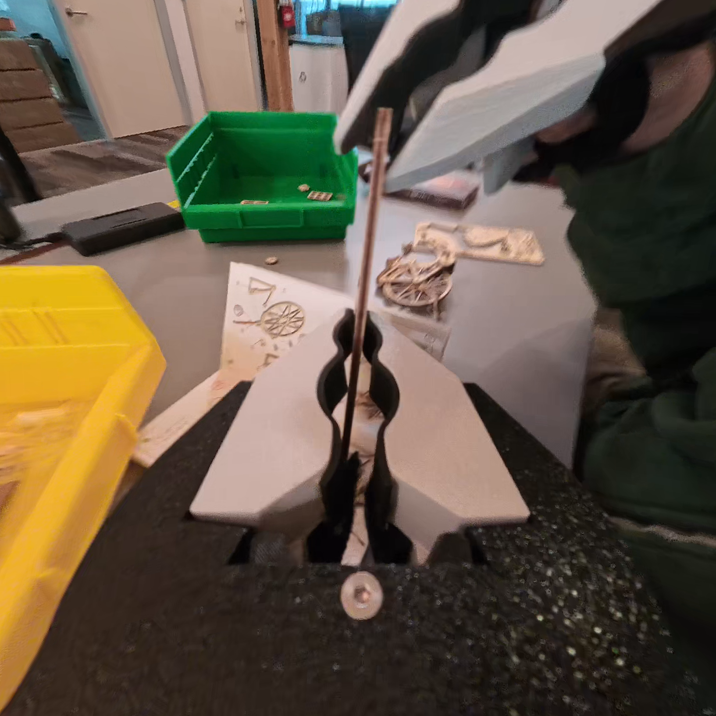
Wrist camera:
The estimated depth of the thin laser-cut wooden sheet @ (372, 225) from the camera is 0.12 m.
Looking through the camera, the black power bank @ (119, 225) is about 0.43 m away.
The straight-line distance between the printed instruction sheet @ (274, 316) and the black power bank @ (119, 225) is 0.32 m.
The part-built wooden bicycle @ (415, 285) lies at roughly 0.36 m from the camera.
